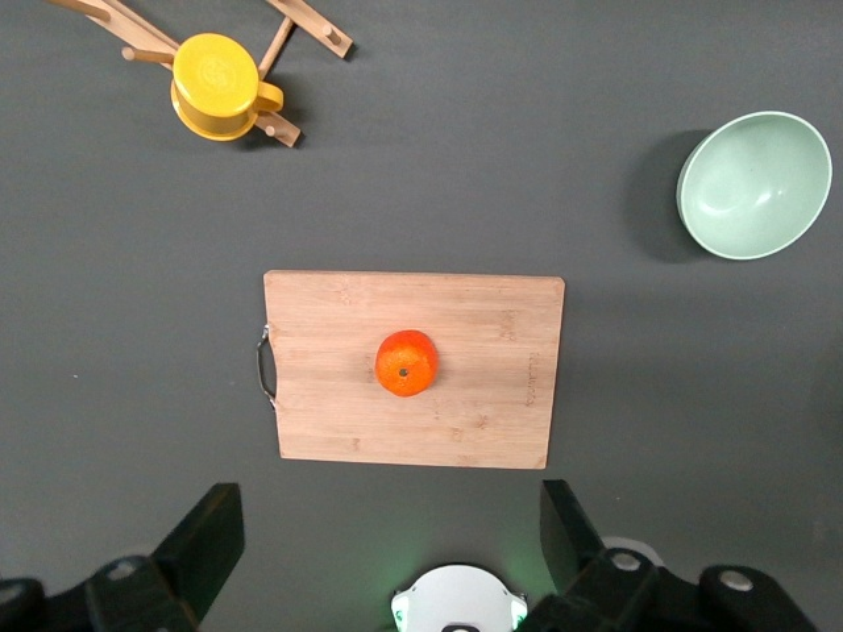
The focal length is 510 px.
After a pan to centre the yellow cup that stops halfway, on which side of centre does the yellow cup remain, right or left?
left

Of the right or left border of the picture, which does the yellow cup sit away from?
right

